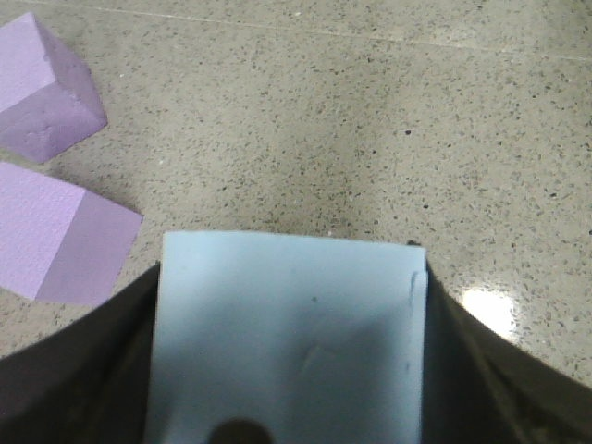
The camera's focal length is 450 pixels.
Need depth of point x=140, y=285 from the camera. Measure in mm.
About 98 millimetres from the camera.

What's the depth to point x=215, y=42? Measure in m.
0.323 metres.

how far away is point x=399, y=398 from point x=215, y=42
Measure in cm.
Roughly 28.6 centimetres.

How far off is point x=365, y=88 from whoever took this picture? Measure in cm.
Its depth is about 29.0 centimetres.

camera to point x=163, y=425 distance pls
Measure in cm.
Around 9.3 centimetres.

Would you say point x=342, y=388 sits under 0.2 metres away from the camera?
Yes

